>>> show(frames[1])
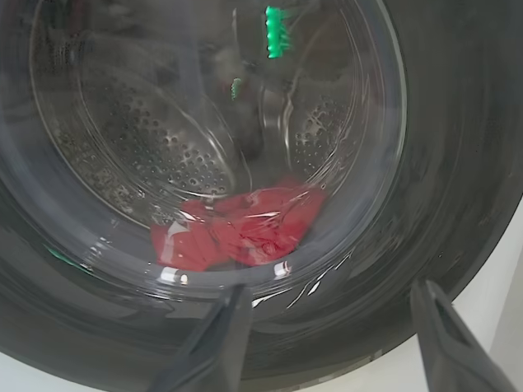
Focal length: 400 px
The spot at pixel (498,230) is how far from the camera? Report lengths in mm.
I'd estimate 293 mm.
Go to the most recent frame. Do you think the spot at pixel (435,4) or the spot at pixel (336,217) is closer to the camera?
It looks like the spot at pixel (435,4) is nearer.
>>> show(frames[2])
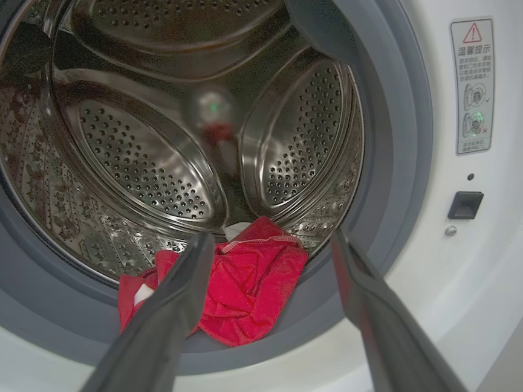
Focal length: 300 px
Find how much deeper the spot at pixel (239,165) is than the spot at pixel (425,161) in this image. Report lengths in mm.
About 379 mm further away.
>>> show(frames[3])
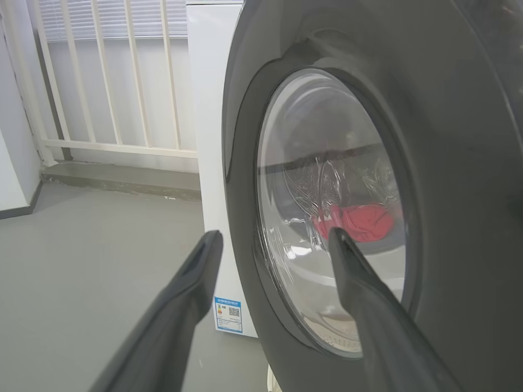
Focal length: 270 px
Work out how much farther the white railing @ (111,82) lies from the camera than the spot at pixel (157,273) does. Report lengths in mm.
611 mm more distance.
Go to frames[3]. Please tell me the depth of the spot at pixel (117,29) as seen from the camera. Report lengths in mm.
The spot at pixel (117,29) sits about 1433 mm away.
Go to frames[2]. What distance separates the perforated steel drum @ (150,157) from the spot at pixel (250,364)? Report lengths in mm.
roughly 413 mm
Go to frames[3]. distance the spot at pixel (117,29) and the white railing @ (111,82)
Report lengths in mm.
I'd say 281 mm.
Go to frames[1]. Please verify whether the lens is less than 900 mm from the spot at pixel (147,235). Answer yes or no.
yes
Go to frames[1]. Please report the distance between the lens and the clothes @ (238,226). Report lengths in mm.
Somewhere near 425 mm.
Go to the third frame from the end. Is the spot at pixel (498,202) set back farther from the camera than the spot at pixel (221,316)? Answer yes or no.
yes
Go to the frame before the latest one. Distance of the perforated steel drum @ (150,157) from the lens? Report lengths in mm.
The camera is 554 mm from the perforated steel drum @ (150,157).
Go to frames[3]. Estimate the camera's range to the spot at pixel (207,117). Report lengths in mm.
Estimated at 480 mm.
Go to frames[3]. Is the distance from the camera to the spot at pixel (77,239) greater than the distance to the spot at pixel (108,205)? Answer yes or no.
no
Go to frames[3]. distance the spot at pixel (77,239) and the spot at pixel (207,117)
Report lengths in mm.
About 1055 mm, straight-line.
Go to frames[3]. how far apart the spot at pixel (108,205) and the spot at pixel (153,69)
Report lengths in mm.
approx 778 mm
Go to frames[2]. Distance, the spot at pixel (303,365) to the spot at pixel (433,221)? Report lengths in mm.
Best guess: 177 mm.
